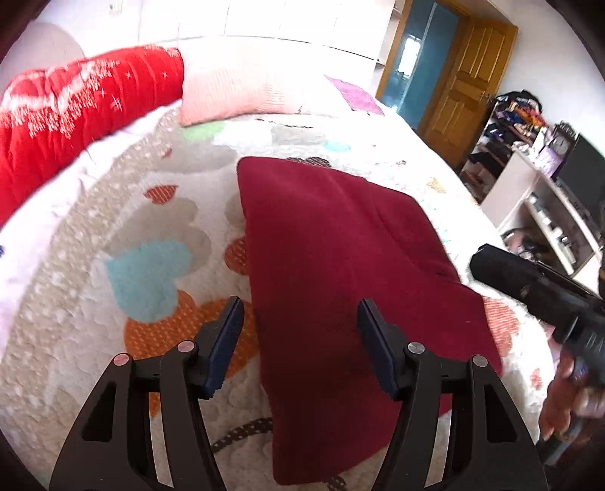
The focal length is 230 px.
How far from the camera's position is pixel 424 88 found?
228.2 cm

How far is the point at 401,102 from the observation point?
98.04 inches

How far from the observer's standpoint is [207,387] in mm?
60

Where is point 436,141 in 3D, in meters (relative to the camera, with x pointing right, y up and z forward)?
(1.726, 1.343, 2.346)

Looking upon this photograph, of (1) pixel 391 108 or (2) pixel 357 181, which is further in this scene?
(1) pixel 391 108

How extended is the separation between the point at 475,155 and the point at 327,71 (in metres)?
1.57

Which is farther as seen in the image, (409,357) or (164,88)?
(164,88)

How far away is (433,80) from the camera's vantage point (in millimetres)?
2158

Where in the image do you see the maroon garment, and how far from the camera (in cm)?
(340,272), 14.7 cm

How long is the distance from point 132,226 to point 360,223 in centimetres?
23.8

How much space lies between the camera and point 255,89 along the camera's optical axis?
393 millimetres

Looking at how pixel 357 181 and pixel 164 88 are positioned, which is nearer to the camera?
pixel 357 181

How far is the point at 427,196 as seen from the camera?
35.6 centimetres

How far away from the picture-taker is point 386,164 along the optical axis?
1.272 ft

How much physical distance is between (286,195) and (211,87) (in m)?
0.36

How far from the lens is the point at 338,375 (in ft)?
0.35

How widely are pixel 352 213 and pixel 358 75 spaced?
2.08 meters

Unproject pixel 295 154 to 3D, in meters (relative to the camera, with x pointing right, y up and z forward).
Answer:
(-0.006, 0.153, 0.360)
